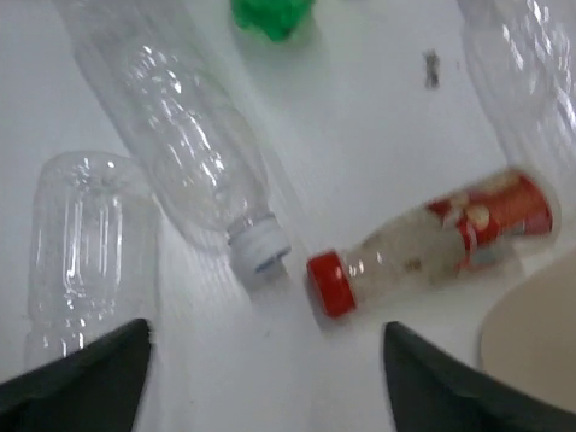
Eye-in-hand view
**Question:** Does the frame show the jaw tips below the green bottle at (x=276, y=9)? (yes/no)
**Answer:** Yes.

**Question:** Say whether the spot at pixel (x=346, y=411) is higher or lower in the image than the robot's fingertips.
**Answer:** Lower.

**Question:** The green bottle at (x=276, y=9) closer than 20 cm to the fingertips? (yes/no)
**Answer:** No.

